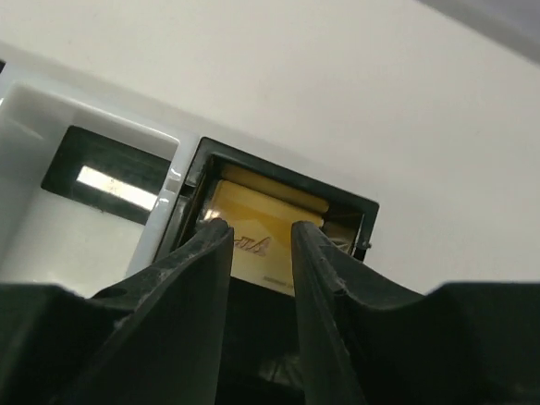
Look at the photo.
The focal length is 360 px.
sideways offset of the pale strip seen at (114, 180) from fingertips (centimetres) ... 11.7 left
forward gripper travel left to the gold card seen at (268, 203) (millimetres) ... 91
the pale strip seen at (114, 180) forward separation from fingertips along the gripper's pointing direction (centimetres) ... 9.7
